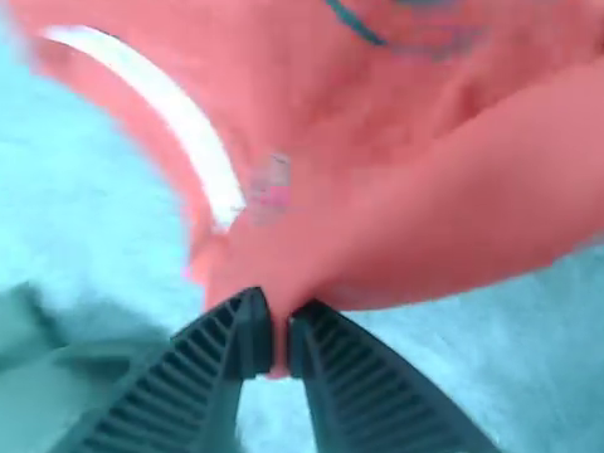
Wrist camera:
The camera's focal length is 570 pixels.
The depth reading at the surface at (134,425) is 3.5 inches.
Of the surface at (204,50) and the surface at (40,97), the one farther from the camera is the surface at (40,97).
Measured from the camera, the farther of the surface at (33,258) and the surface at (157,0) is the surface at (33,258).
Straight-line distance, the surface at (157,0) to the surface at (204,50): 1.2 inches.
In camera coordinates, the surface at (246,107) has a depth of 8.1 inches.
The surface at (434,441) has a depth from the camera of 3.3 inches.
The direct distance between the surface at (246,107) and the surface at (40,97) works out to 3.8 inches.
